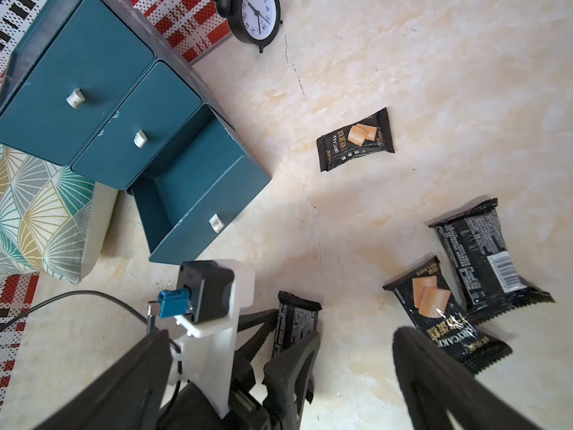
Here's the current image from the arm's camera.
Along where the gripper points, the separation between its tips and the black cookie packet at <497, 291> is 0.075 m.
Along where the gripper points, the separation between its tips and the bottom drawer at <201, 180> is 0.322 m.
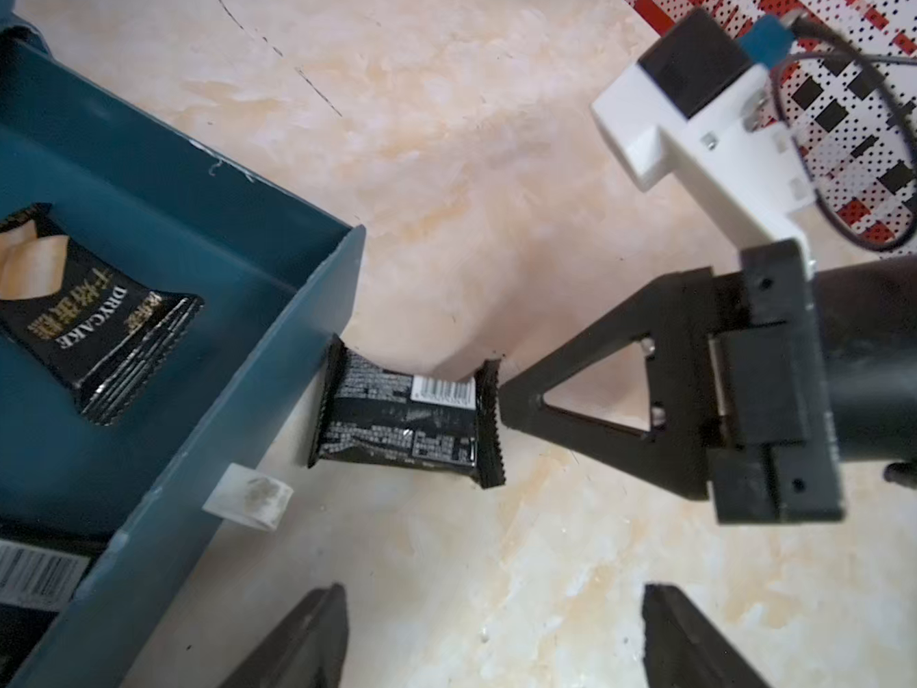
Along where the gripper points, the separation between its tips and the barcode-up packet at <391, 418> is 0.101 m.
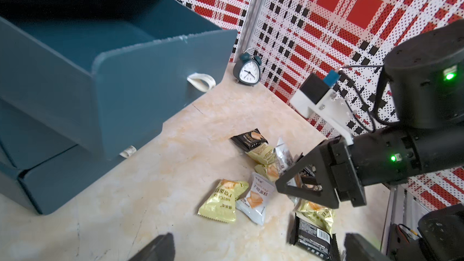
Along where the gripper points, the separation between its tips and the black packet at <308, 236> is 0.144 m.
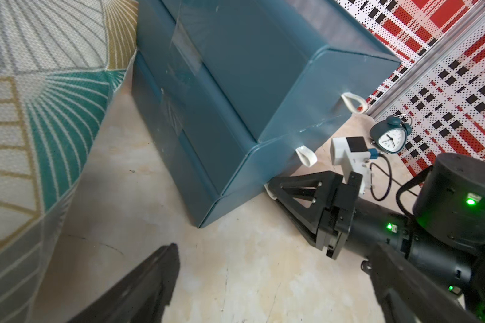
Along where the gripper points, the separation between its tips and the top drawer at <286, 51> is 0.054 m.
